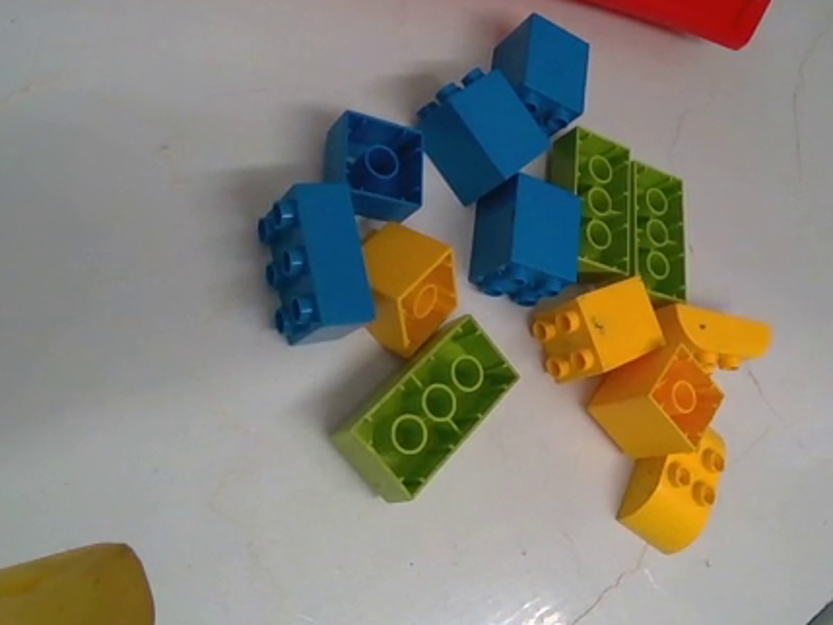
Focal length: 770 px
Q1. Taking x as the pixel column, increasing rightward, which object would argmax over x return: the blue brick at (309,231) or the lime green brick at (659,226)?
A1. the lime green brick

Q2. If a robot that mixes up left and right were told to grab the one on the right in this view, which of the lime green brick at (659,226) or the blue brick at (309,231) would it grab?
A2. the blue brick

